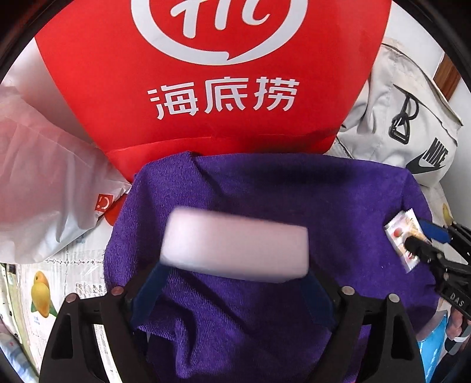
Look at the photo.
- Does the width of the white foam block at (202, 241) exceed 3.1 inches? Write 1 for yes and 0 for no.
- 0
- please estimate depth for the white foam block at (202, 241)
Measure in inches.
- 3.6 inches.
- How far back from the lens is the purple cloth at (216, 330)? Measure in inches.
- 4.6 inches.
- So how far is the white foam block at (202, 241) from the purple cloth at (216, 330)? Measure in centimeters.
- 8.3 centimeters.
